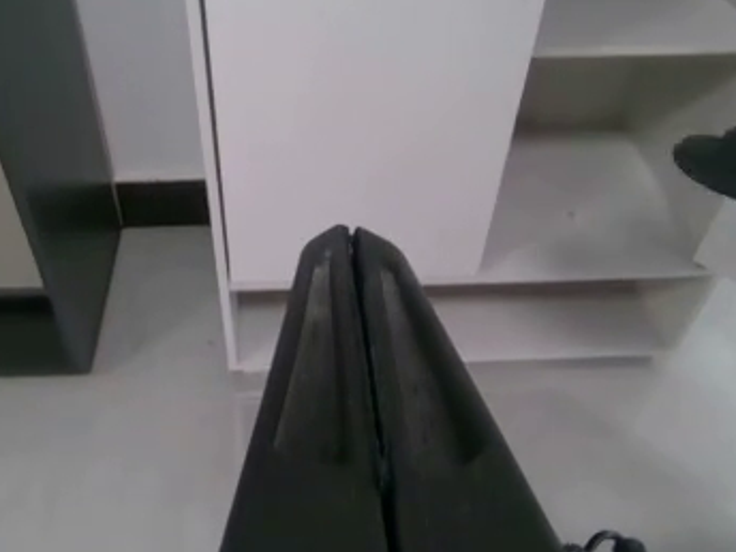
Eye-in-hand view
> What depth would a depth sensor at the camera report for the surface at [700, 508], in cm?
About 66.8 cm
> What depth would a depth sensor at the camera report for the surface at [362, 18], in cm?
About 47.7 cm
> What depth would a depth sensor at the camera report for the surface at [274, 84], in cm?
About 50.1 cm
